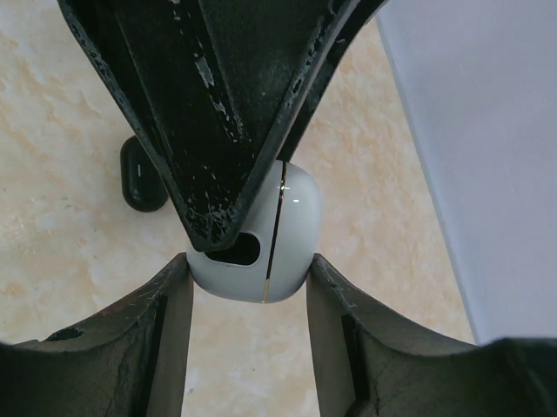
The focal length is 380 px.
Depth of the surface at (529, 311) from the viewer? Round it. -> Depth: 53 cm.
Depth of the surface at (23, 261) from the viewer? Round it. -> Depth: 28 cm.
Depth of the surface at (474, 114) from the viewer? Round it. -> Depth: 50 cm.
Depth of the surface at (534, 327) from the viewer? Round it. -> Depth: 53 cm.
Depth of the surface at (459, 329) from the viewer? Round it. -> Depth: 55 cm.
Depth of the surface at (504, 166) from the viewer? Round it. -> Depth: 49 cm.
